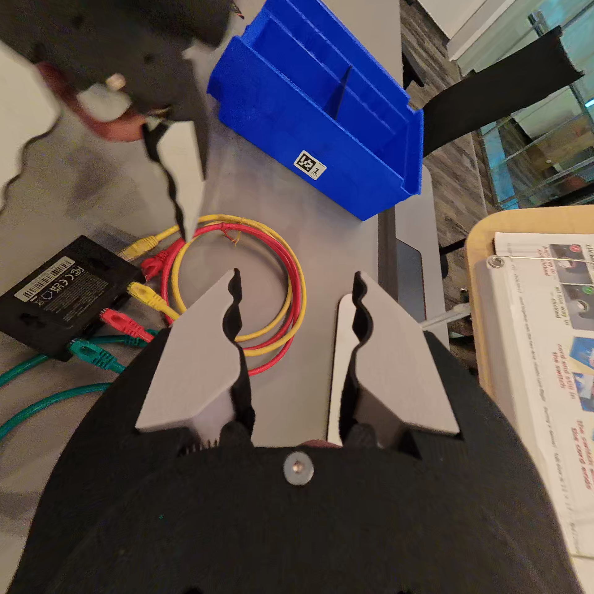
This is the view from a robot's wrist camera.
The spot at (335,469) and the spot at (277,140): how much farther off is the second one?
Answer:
28.4 cm
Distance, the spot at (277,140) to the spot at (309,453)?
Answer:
37.2 cm
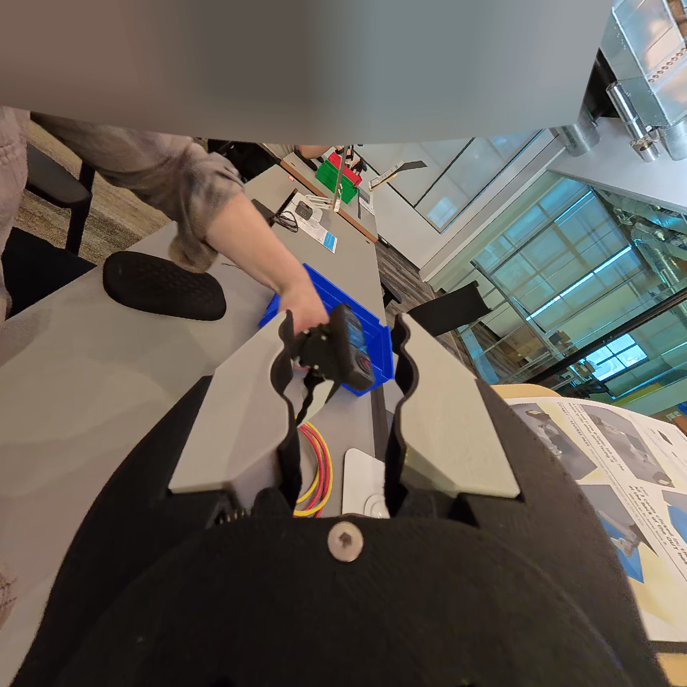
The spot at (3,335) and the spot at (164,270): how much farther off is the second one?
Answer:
18.9 cm
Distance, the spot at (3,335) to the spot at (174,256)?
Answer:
21.4 cm
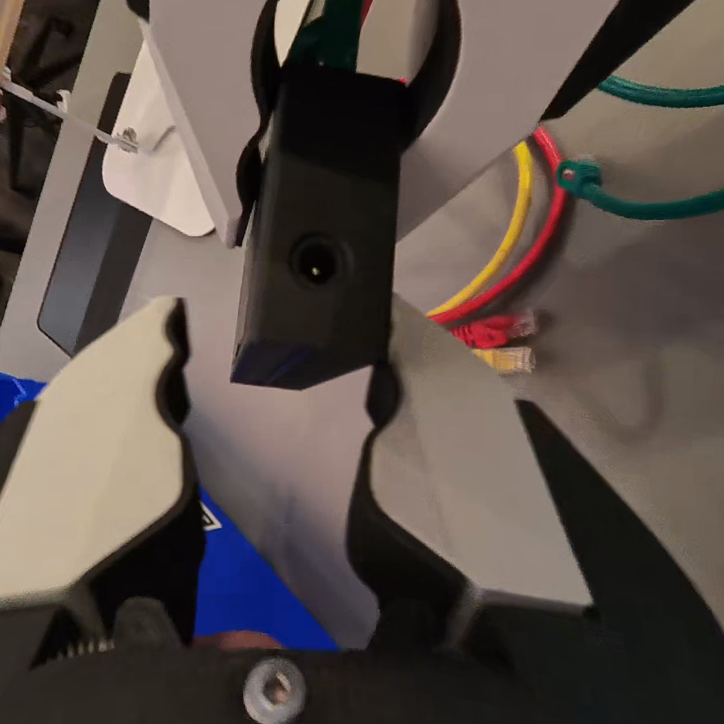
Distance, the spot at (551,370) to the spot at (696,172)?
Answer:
10.0 cm
